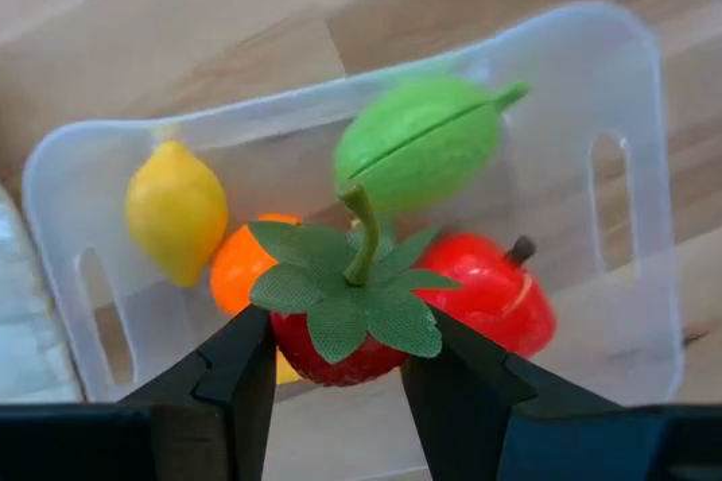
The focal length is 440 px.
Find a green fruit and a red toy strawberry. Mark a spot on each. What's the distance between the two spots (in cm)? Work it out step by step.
Green fruit: pixel (419, 143), depth ≈ 16.8 cm
Red toy strawberry: pixel (350, 317), depth ≈ 8.0 cm
Difference across the image ≈ 6.3 cm
Depth difference = 16.8 − 8.0 = 8.8 cm
Distance = √(difference across the image² + depth difference²) = √(6.3² + 8.8²) = 10.8 cm
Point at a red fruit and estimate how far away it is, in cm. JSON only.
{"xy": [497, 303], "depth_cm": 17.9}
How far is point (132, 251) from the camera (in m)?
0.223
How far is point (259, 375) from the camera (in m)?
0.078
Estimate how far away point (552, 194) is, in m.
0.215
